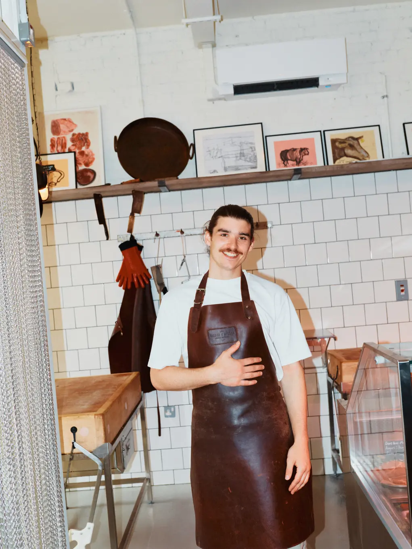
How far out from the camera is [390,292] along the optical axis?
3.50m

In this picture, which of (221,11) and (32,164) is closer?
(32,164)

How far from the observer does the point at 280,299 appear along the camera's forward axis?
6.21 ft

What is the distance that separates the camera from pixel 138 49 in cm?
354

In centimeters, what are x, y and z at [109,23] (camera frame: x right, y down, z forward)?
(-69, -179, 345)

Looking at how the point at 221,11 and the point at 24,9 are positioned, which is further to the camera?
the point at 221,11

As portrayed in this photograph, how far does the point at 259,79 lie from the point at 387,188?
1.20m

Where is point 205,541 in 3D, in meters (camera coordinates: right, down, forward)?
(0.00, 0.99, 1.79)

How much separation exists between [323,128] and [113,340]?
216 cm

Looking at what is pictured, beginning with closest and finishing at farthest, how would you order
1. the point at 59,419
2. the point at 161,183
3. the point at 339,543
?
the point at 59,419 → the point at 339,543 → the point at 161,183

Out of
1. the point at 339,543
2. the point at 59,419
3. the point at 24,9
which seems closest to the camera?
the point at 24,9

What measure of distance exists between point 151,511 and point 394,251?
8.09ft

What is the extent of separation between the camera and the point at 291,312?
1881mm

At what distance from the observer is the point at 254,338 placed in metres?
1.83

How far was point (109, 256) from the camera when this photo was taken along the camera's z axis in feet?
11.7

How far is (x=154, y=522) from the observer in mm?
3045

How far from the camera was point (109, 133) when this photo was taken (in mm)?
3555

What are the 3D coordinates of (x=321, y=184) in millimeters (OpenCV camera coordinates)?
(836, -653, 3510)

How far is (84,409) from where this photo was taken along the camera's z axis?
222 cm

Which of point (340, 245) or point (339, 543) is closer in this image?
point (339, 543)

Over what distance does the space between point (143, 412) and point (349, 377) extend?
4.47ft

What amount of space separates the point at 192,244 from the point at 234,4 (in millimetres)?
1667

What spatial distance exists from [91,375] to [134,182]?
4.80 ft
